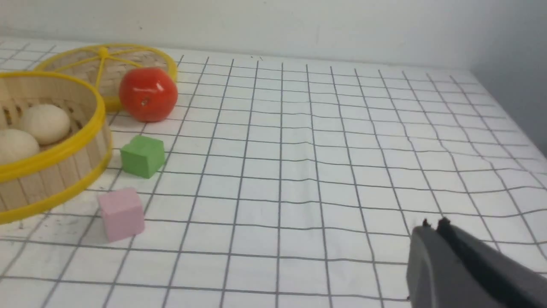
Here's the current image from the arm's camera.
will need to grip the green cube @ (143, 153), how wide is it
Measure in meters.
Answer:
0.05 m
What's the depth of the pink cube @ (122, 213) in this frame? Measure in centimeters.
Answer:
37 cm
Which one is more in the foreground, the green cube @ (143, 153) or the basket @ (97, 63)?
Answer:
the green cube
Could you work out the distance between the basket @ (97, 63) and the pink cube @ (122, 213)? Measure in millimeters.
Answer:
336 mm
